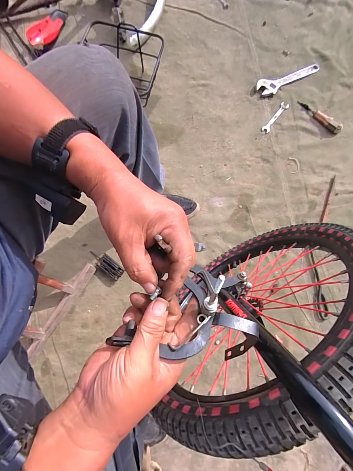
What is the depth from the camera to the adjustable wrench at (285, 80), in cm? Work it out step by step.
Edge pixels: (255, 87), (319, 69)
Real span parallel to the image plane ≈ 24.7 cm
Span in pixels = √((319 - 255)² + (87 - 69)²) = 66 px
Focal length ≈ 220 px
Depth = focal length · real span / span in pixels = 220 · 24.7 / 66 = 82.3 cm
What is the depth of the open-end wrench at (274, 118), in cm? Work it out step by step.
Edge pixels: (288, 103), (264, 133)
Real span parallel to the image plane ≈ 13.9 cm
Span in pixels = √((288 - 264)² + (133 - 103)²) = 38 px
Depth = focal length · real span / span in pixels = 220 · 13.9 / 38 = 80.5 cm
